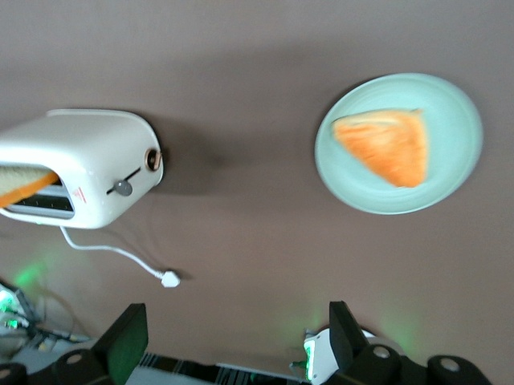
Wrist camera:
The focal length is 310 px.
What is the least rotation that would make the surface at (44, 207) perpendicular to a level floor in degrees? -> 66 deg
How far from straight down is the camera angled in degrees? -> 34 deg
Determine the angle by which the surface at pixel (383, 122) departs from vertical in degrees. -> 37 deg
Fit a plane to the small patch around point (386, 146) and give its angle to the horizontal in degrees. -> 6 deg
